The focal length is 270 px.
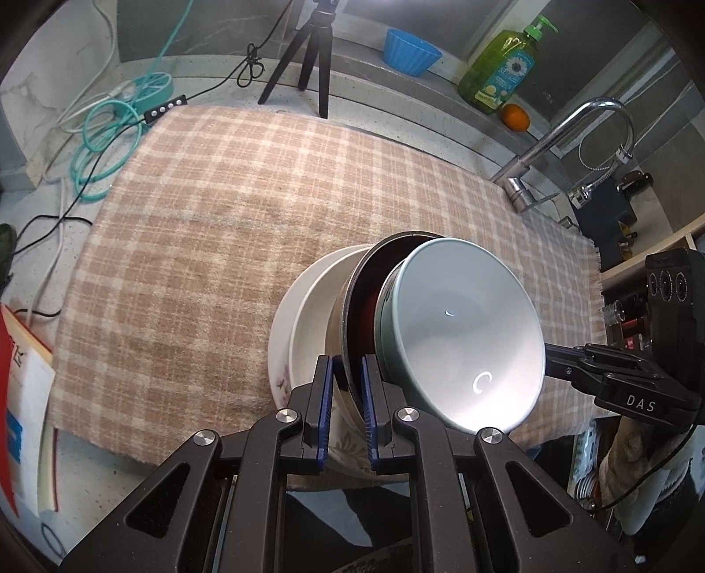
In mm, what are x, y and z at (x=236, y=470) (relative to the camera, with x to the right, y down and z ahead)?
(-34, 54, 64)

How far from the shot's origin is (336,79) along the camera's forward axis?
36.7 centimetres

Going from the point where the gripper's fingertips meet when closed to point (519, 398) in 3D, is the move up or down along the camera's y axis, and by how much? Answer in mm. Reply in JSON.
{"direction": "down", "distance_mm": 21}

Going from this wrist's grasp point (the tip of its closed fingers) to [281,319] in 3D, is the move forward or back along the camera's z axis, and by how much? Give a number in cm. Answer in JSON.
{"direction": "forward", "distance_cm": 5.8}

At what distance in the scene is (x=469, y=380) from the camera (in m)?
0.12

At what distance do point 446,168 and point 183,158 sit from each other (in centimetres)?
36.4

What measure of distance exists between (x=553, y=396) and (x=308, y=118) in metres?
0.58

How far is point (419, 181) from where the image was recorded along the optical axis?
0.33 m

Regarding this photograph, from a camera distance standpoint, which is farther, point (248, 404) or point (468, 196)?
point (468, 196)

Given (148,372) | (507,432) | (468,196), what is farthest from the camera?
(468,196)

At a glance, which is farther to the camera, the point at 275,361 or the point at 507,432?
the point at 275,361

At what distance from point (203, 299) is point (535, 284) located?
443 mm

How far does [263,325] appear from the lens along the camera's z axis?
213mm

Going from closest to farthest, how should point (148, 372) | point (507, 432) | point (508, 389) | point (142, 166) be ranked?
point (507, 432), point (508, 389), point (148, 372), point (142, 166)

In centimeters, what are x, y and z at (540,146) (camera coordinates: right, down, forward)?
(31.2, -23.8, 30.9)

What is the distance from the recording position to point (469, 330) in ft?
0.46

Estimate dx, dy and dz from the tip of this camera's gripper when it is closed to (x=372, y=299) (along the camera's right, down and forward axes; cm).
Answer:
(1.3, -3.1, 1.3)

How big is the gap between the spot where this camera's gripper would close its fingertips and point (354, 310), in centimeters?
2.8

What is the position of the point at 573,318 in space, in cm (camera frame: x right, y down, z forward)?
(42.8, 4.9, 38.3)

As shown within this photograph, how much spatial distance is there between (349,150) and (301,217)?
131mm

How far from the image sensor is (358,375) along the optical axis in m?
0.12

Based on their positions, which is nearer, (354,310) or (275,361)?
(354,310)

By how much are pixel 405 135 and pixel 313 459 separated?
49.7 cm

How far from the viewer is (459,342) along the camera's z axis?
0.14m

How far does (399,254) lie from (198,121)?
30.8 centimetres

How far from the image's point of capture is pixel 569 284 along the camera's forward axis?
1.348 feet

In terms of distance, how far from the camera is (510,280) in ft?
0.48
